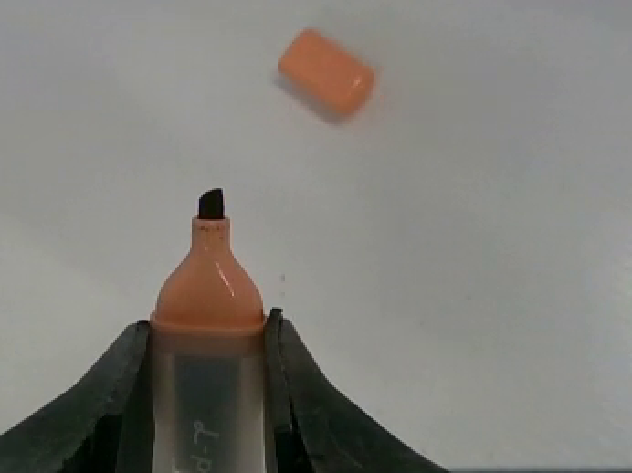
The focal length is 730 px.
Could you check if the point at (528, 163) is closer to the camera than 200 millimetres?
No.

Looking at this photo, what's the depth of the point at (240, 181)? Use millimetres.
About 325 millimetres.

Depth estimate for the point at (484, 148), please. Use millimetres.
About 299 millimetres.

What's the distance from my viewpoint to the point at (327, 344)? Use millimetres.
About 298 millimetres.

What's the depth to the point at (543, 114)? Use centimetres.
About 29.6 centimetres.

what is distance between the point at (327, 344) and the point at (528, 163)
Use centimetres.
About 10.7 centimetres.

